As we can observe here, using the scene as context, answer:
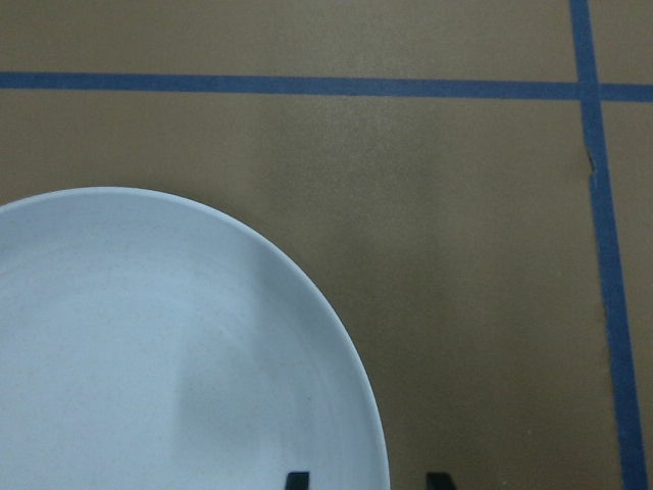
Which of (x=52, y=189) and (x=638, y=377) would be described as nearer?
(x=638, y=377)

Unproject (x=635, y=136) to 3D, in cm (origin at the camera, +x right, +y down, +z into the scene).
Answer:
(14.9, -5.2, 22.7)

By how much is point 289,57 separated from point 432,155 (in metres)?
0.091

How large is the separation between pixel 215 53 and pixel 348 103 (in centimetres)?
7.6

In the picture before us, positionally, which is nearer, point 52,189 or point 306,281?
point 306,281

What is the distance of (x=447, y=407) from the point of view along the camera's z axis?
195 mm

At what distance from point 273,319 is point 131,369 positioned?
0.211 ft

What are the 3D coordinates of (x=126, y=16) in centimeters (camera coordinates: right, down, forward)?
(-11.0, -12.4, 25.7)

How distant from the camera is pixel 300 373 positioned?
0.636 feet

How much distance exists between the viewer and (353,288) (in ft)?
0.690

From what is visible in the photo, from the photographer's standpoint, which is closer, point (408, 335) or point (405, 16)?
point (408, 335)

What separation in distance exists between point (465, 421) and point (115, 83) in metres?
0.234

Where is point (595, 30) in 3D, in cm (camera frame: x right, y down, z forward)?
(14.0, -11.2, 24.6)

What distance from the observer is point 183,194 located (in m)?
0.226

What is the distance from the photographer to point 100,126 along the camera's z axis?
0.779ft

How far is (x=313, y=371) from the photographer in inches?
7.52

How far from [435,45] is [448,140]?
0.055 metres

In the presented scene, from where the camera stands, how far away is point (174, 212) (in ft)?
0.651

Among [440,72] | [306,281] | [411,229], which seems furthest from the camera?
[440,72]

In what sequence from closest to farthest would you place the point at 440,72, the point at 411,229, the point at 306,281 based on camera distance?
1. the point at 306,281
2. the point at 411,229
3. the point at 440,72

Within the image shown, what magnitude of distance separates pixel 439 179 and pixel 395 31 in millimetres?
87

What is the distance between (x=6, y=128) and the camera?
0.783 feet

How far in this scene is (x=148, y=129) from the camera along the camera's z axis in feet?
0.774
